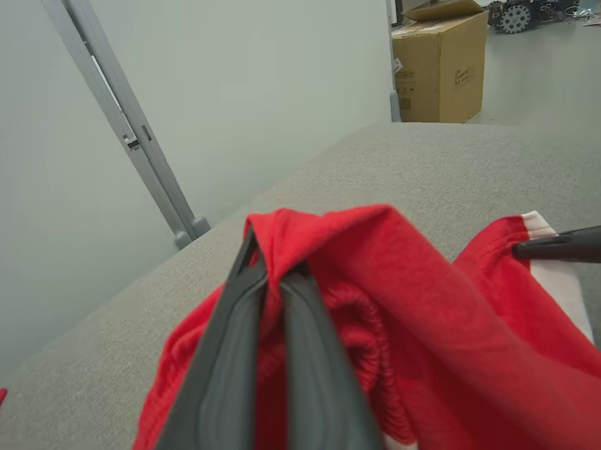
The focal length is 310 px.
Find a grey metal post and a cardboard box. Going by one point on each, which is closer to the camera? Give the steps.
Grey metal post: at (173, 202), depth ≈ 71.2 cm
Cardboard box: at (439, 44), depth ≈ 97.4 cm
Compare the depths: 71.2 < 97.4
Answer: grey metal post
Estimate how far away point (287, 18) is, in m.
0.78
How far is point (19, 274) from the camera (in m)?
0.51
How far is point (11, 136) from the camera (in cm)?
46.4
